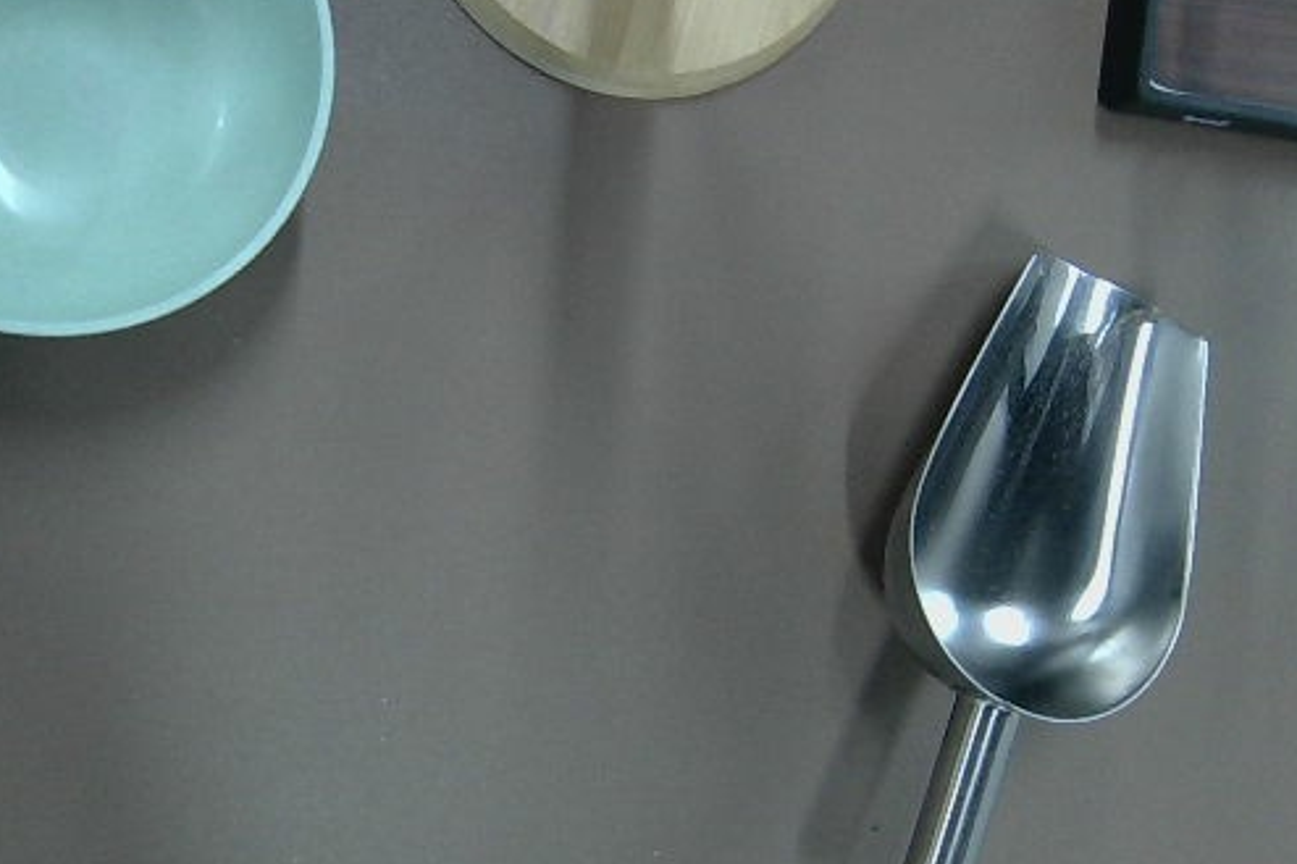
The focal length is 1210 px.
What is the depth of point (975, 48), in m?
0.39
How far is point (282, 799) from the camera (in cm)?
36.2
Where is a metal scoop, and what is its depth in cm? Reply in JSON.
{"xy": [1038, 560], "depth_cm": 37.7}
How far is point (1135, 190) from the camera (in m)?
0.40
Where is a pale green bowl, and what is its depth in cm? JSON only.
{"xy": [32, 59], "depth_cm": 33.1}
